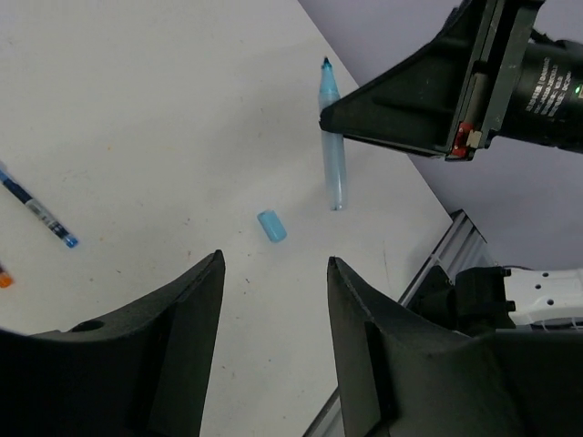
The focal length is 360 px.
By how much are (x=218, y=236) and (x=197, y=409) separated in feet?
1.107

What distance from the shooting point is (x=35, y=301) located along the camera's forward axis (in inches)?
12.62

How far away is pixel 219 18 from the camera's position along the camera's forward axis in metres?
0.573

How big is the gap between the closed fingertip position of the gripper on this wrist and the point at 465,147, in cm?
14.1

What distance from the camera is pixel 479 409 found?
38mm

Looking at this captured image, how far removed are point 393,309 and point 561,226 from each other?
74.2cm

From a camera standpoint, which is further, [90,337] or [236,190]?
[236,190]

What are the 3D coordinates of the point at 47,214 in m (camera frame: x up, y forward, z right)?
(0.006, 0.344, -0.237)

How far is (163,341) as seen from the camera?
0.263ft

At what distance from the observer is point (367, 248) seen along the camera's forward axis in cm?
57.5

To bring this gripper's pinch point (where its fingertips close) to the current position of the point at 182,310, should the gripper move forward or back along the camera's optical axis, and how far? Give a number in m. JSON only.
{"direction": "back", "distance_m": 0.056}

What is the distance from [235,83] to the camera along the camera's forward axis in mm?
544

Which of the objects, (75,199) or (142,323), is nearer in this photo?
(142,323)

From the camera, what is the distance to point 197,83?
50.4 centimetres

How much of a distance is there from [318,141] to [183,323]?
53.5 cm

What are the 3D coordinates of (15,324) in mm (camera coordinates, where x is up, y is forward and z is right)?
(-90, 307, -240)

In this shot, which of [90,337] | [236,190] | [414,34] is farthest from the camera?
[414,34]

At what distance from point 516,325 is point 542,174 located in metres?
0.321

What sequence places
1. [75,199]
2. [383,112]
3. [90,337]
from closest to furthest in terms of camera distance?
[90,337], [383,112], [75,199]

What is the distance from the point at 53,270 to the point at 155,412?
324 millimetres

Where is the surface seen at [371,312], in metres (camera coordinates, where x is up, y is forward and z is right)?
(-0.023, 0.087, 0.020)

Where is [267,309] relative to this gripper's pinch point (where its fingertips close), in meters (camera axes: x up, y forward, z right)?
(-0.092, 0.294, -0.022)

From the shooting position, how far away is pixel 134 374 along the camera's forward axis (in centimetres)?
6.6

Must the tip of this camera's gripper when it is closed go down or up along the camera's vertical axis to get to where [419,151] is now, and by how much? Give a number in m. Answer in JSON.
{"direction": "up", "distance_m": 0.066}

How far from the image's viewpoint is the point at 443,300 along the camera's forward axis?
527mm

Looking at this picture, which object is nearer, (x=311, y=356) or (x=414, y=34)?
(x=311, y=356)

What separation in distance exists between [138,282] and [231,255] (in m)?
0.113
